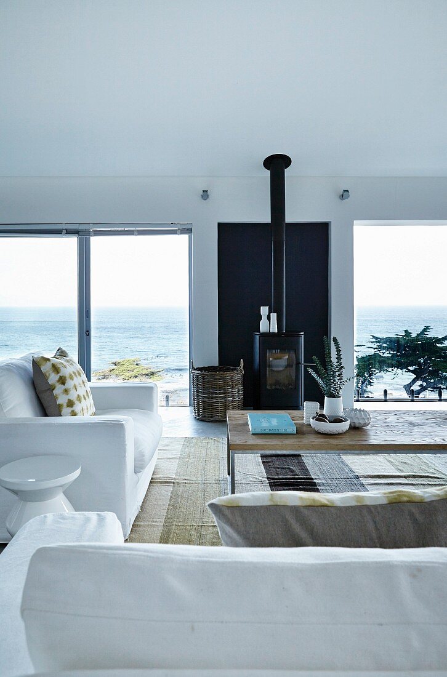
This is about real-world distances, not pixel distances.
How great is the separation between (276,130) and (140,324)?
256cm

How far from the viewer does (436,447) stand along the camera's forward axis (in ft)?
7.09

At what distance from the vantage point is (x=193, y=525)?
2.25 meters

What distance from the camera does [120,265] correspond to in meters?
5.22

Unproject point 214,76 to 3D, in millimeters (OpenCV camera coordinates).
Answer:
(-69, -2013, 3445)

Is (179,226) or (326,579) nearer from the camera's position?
(326,579)

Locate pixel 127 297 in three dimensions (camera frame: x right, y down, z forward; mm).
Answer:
(-1128, -479, 5250)

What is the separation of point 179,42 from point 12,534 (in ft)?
10.4

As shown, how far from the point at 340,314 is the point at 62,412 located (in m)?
3.60

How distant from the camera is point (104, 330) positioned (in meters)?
5.25

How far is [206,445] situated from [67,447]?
69.8 inches

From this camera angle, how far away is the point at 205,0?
2.75 m

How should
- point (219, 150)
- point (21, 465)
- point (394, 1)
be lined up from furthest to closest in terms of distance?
point (219, 150) > point (394, 1) > point (21, 465)

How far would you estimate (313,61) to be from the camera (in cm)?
329

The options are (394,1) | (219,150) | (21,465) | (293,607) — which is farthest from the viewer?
(219,150)

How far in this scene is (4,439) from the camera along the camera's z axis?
2.02 meters

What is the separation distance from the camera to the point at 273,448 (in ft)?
7.03

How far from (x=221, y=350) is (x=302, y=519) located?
176 inches

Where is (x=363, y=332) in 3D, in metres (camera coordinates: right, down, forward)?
(1.68, -0.08, 5.39)

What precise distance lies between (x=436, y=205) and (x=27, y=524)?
5.31m

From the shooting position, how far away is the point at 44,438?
6.65 ft

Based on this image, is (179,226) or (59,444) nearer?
(59,444)
